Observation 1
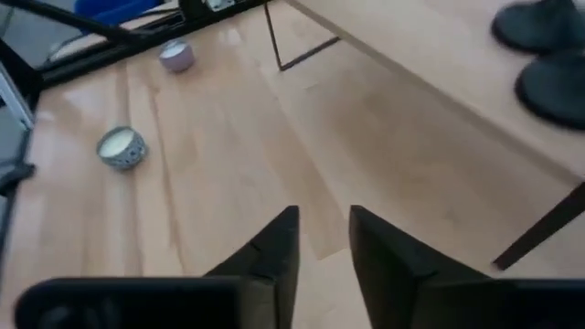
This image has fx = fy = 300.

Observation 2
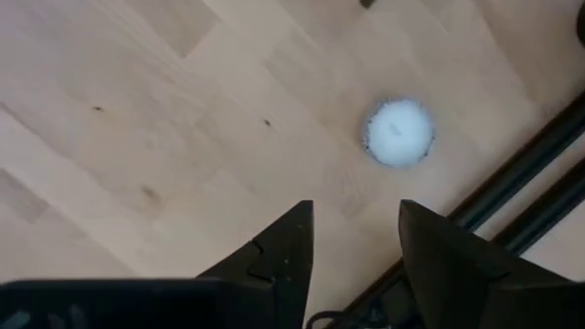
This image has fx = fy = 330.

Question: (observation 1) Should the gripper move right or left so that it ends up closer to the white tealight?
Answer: Left

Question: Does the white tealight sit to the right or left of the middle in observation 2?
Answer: Right

